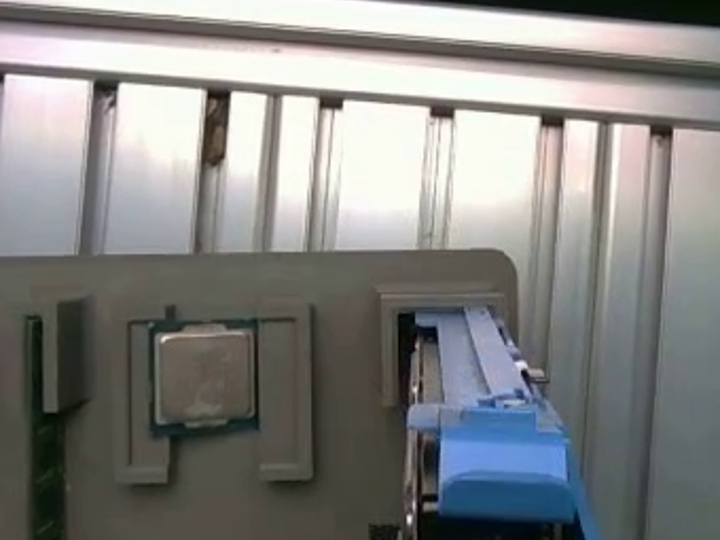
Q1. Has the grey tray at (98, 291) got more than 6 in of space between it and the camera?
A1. Yes.

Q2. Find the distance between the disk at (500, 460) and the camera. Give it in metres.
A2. I'd estimate 0.118 m.

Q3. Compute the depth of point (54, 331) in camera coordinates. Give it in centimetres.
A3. I'd say 27.4 cm.

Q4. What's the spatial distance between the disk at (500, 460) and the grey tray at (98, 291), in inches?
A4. That's roughly 8.1 in.

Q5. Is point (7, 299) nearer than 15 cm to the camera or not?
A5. No.

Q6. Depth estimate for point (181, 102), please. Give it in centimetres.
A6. Close to 30.2 cm.

